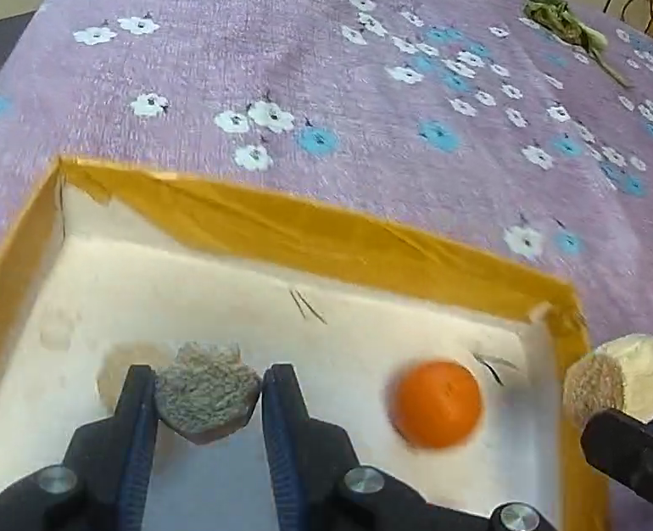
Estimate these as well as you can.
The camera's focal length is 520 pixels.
How much is the distance from the orange @ 438,404 to pixel 164,476?

Approximately 9.8 cm

If you measured from the camera, would the worktop @ 385,68 or the white tray @ 300,220 be closer?

The white tray

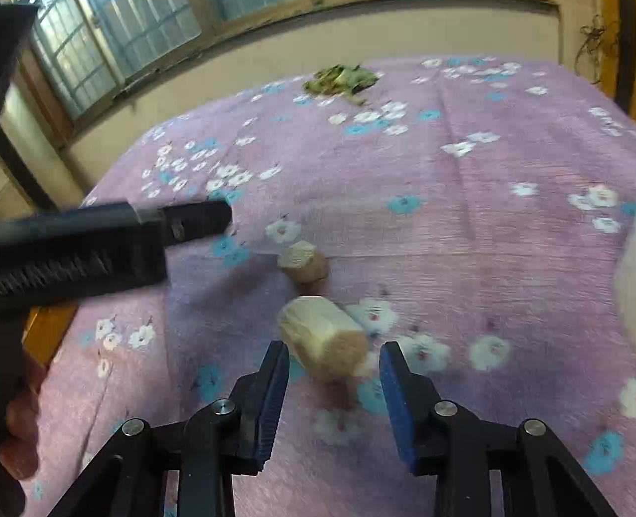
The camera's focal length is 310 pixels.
How much is the distance from pixel 186,45 to pixel 210,245?

Approximately 139.4 cm

If you measured from the camera, would pixel 210,245 or pixel 217,148 be closer?

Pixel 210,245

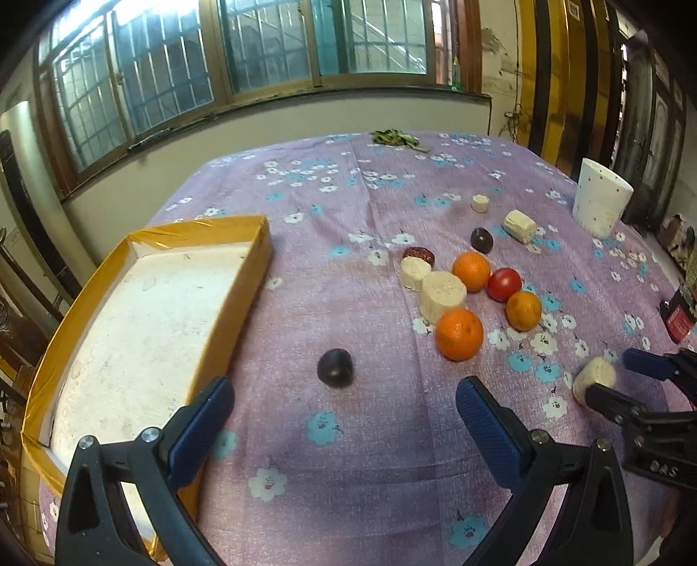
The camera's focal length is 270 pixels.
How much is the distance from the red tomato @ 504,283 to the small dark purple plum @ 335,368?

Approximately 15.3 cm

If you measured from the camera, would the small dark purple plum @ 335,368 or the white floor @ 143,313 be closer?

The small dark purple plum

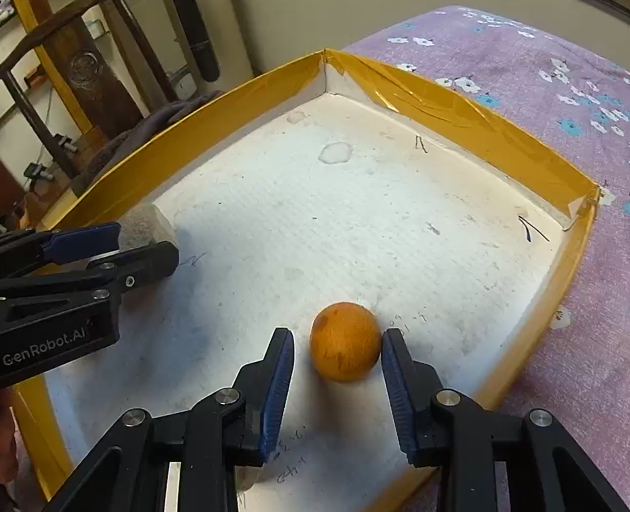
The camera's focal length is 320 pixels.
How much is the distance from pixel 281,254 to pixel 244,238?

Approximately 2.6 cm

If you measured from the camera, would pixel 281,254 or pixel 352,466 be closer?

Pixel 352,466

